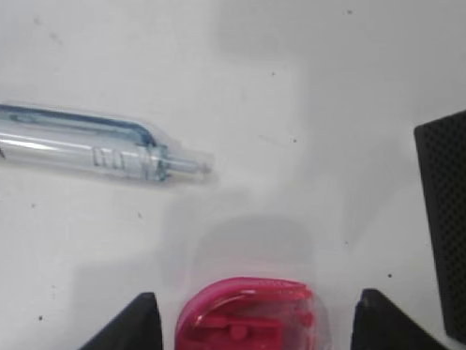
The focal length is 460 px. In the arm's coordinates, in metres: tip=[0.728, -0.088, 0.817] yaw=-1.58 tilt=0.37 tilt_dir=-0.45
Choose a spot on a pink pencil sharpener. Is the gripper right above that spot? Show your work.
Pink pencil sharpener: pixel (245, 345)
Where the gripper would land: (250, 294)
Gap right in the picture ≈ -0.002 m
Gap up in the picture ≈ -0.014 m
Picture right, in the arm's axes = (cos(yaw), sin(yaw)) = (cos(-1.58), sin(-1.58)) = (-0.009, -1.000)
Picture up, in the arm's axes = (-sin(yaw), cos(yaw)) = (1.000, -0.009)
Move = gap right × picture right + gap up × picture up = -0.002 × (-0.009, -1.000) + (-0.014) × (1.000, -0.009) = (-0.014, 0.002) m
Target = tip + move = (0.728, -0.088) + (-0.014, 0.002) = (0.714, -0.086) m
Length of the move = √((-0.014)² + 0.002²) = 0.014 m
Lined up (within 0.02 m)? 0.014 < 0.02, so yes
